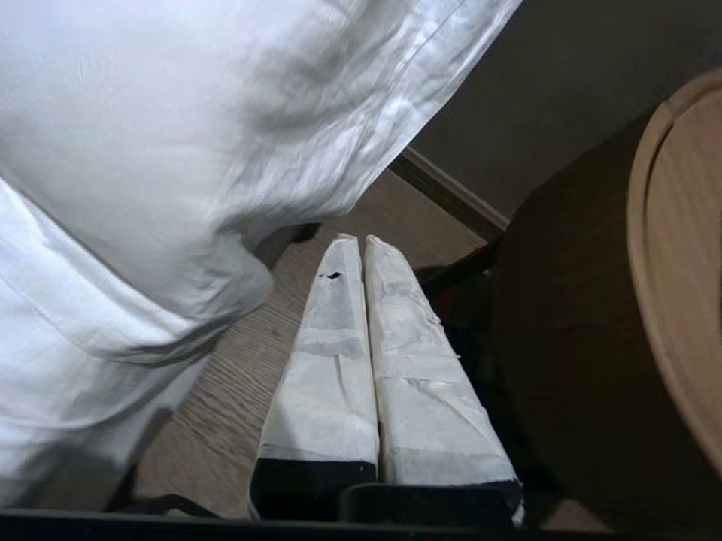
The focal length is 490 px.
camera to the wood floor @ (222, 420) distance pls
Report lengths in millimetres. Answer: approximately 781 millimetres
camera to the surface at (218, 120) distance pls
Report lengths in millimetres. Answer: approximately 208 millimetres
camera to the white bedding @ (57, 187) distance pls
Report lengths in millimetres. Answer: approximately 204 millimetres
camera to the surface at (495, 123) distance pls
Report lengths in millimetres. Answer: approximately 805 millimetres
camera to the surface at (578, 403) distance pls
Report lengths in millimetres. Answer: approximately 380 millimetres
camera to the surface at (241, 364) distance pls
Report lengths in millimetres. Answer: approximately 814 millimetres
